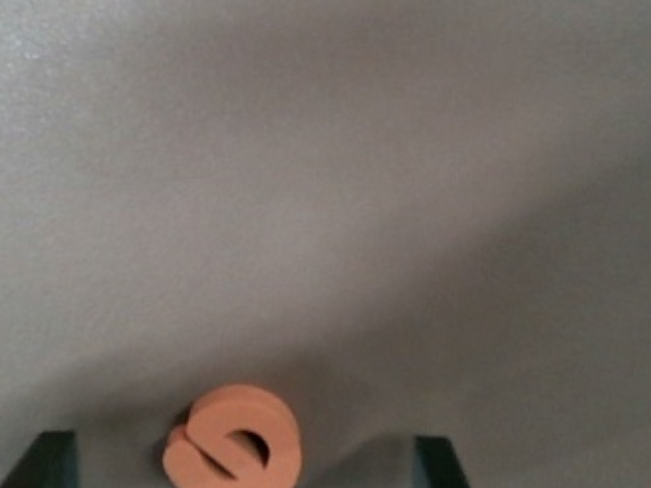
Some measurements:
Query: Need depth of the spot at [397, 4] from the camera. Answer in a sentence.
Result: The range from the camera to the spot at [397, 4] is 13.9 centimetres.
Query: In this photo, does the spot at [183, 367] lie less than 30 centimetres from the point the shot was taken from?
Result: Yes.
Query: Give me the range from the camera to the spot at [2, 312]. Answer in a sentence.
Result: The camera sees the spot at [2, 312] at a depth of 15.1 centimetres.
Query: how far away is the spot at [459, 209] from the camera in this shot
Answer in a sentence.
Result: Along the camera's viewing axis, the spot at [459, 209] is 15.0 centimetres out.
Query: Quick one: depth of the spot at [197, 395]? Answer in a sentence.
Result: The depth of the spot at [197, 395] is 15.8 centimetres.
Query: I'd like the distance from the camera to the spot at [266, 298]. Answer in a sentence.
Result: The estimated depth of the spot at [266, 298] from the camera is 15.3 centimetres.
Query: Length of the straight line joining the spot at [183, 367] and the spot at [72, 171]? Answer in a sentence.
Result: The distance from the spot at [183, 367] to the spot at [72, 171] is 4.5 centimetres.
